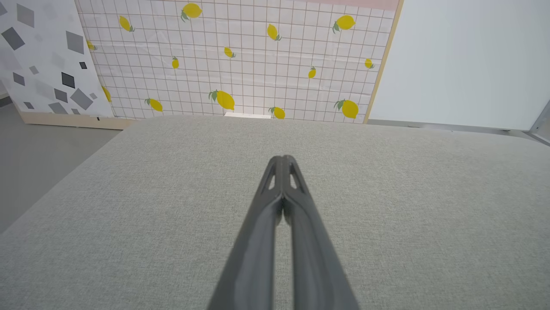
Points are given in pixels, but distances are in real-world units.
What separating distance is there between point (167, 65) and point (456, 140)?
1021 millimetres

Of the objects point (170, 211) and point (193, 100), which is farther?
point (193, 100)

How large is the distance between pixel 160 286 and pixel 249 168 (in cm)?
17.8

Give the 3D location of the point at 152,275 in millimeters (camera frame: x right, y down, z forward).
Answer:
(-119, 124, 194)

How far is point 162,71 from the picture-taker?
35.10 inches

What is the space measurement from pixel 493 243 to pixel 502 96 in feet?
4.311

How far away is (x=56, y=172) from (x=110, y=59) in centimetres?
51.9

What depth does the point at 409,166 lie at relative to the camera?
1.134ft

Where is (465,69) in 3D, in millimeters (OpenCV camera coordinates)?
(924, -375, 983)

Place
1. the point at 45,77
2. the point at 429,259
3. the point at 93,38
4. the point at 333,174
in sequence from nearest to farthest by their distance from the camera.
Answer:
the point at 429,259
the point at 333,174
the point at 93,38
the point at 45,77

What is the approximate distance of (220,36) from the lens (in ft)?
2.679

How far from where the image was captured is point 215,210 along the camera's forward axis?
0.256 m

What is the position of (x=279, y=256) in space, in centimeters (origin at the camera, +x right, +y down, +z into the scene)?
(0.4, 11.3, 21.3)

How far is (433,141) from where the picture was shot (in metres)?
0.434

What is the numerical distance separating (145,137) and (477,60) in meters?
1.399

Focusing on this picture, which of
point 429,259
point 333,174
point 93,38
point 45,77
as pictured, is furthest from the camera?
point 45,77

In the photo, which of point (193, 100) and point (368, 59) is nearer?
point (368, 59)

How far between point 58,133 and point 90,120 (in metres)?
0.183

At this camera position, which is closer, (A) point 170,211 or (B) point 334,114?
(A) point 170,211

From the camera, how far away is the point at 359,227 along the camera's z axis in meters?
0.246

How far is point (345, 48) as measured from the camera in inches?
32.84

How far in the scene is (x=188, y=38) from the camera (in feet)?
2.692

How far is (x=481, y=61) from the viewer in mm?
959
